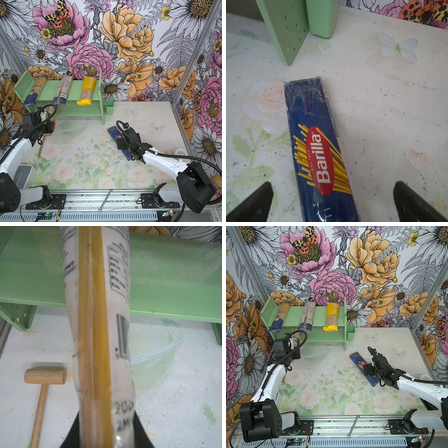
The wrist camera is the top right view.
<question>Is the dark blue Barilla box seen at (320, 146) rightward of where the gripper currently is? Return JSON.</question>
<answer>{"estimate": false}</answer>
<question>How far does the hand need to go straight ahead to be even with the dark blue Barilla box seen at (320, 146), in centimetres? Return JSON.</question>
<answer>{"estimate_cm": 7.4}</answer>
